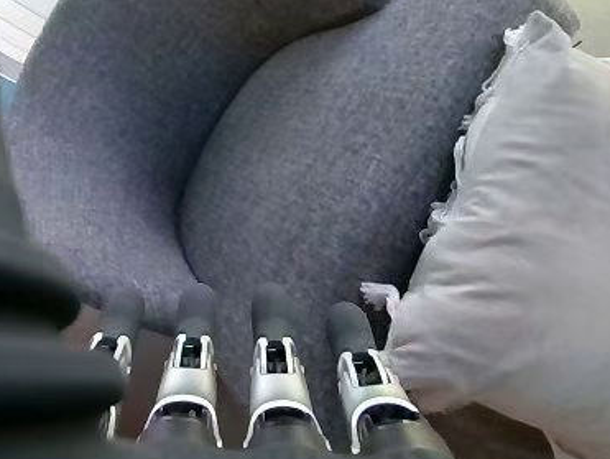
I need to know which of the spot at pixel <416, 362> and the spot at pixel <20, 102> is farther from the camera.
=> The spot at pixel <20, 102>.
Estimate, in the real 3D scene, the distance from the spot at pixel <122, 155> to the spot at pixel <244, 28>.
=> 33.8 centimeters.
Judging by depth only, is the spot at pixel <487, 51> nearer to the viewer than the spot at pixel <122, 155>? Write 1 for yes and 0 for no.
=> 1
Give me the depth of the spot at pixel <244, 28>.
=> 95.7 centimeters.
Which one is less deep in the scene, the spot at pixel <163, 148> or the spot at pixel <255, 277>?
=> The spot at pixel <255, 277>.
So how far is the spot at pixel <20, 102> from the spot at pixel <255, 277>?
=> 57.5 centimeters.
